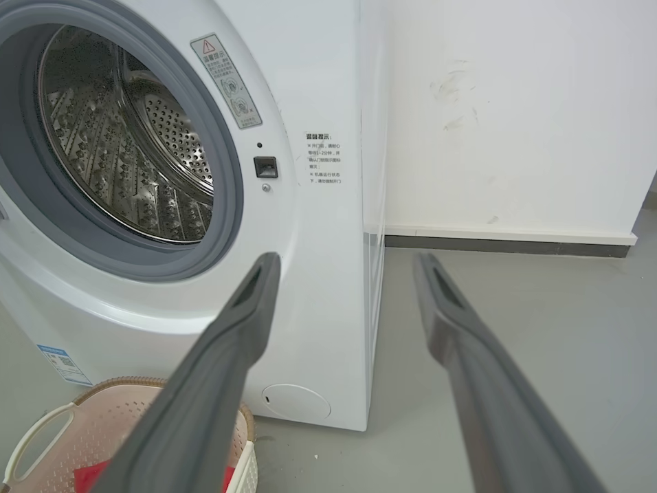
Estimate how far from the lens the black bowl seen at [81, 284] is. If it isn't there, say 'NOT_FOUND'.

NOT_FOUND

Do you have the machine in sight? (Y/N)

Y

